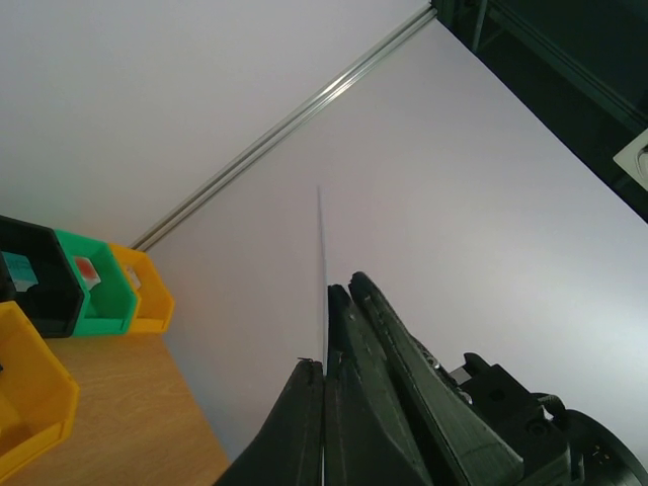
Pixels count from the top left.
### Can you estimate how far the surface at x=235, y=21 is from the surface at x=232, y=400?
72.3cm

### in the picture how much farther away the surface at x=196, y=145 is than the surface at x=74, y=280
19.9cm

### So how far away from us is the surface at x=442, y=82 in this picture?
88.6cm

